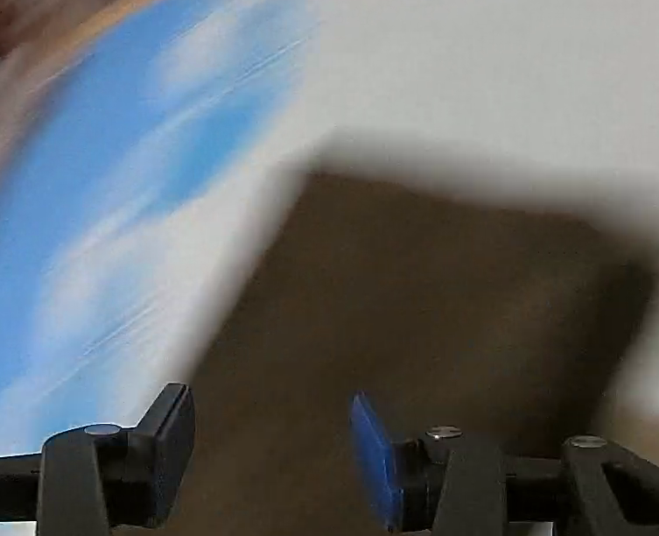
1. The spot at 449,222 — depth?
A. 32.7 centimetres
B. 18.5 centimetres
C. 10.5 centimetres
A.
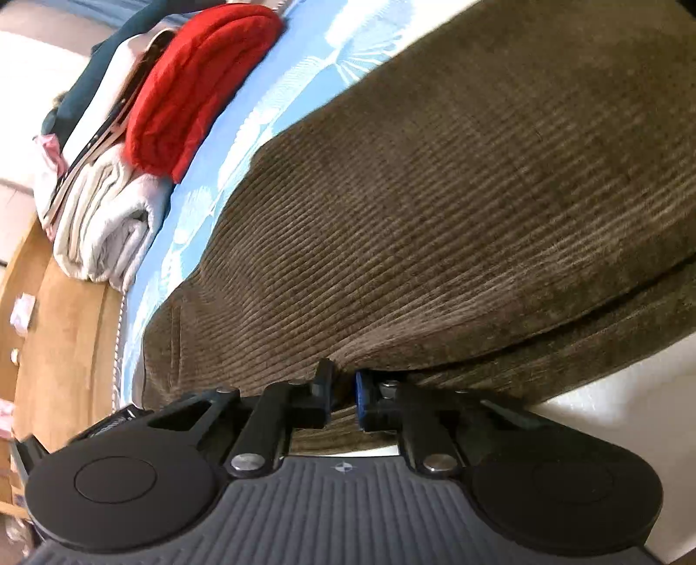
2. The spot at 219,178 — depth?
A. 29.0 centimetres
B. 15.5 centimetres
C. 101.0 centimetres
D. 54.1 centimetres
D.
